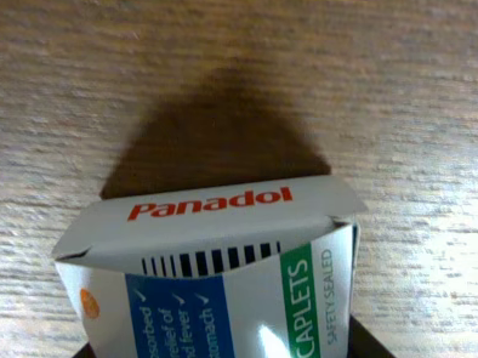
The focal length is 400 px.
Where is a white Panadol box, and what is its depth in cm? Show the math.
Position in the image: (205, 271)
Edge pixels: (67, 287), (350, 287)
Apparent span = 350 - 67 = 283 px
Actual span ≈ 4.3 cm
Distance from the camera = focal length * actual span / apparent span = 400 * 4.3 / 283 = 6.1 cm
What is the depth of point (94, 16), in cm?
7.1
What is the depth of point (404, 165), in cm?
8.4
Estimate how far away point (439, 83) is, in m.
0.08
